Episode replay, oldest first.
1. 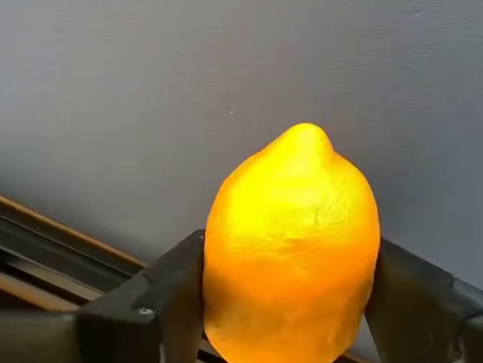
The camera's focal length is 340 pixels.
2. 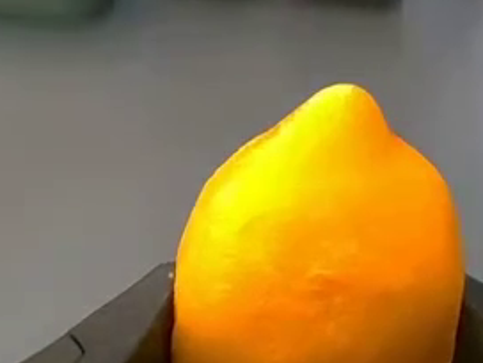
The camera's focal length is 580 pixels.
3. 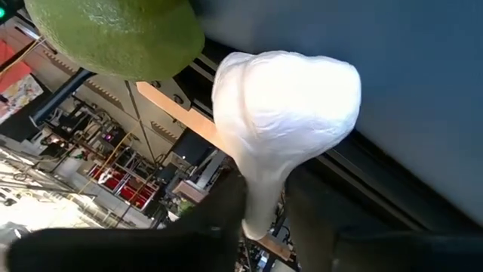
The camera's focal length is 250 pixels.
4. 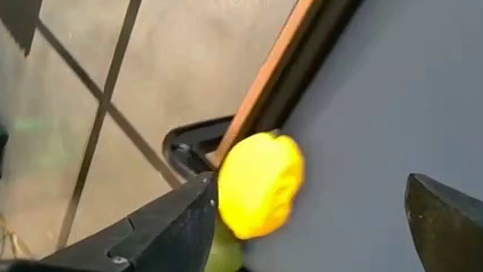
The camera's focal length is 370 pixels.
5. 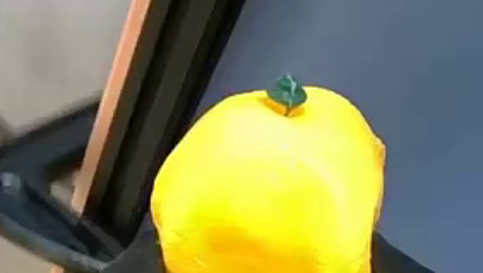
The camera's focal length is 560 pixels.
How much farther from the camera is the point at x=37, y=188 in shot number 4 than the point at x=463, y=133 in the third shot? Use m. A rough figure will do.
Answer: 2.57
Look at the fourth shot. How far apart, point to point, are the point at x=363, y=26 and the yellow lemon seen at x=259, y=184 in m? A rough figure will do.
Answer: 0.11
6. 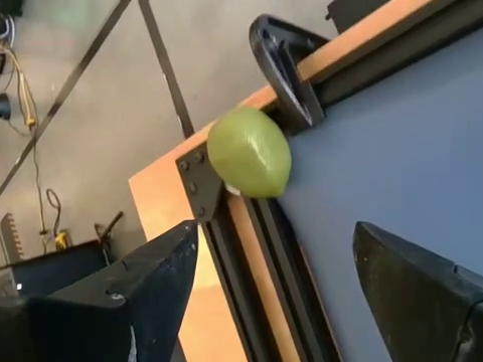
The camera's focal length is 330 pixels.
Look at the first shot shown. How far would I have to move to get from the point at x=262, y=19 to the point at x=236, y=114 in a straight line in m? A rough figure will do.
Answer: 0.03
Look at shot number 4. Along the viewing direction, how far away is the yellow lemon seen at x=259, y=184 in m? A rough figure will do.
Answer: 0.21
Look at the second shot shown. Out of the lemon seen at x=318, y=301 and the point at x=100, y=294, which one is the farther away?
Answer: point at x=100, y=294
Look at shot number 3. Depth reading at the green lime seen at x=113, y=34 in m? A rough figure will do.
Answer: 0.08
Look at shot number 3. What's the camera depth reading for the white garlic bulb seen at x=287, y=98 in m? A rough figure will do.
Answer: 0.08
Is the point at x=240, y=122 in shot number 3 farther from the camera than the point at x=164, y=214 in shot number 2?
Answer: no
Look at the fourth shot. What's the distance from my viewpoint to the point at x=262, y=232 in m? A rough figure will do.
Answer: 0.23
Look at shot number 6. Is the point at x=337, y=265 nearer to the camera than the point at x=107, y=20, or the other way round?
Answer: point at x=337, y=265
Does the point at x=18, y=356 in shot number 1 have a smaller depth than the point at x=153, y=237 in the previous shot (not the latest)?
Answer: yes
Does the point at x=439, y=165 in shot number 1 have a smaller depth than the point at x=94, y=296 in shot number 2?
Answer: yes
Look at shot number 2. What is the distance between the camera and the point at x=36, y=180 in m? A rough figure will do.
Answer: 0.34
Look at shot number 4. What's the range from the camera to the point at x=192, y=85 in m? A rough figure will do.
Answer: 1.52
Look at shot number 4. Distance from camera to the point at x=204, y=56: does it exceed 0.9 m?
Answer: yes
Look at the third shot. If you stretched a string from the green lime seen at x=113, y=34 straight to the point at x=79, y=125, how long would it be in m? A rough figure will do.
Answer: 5.53
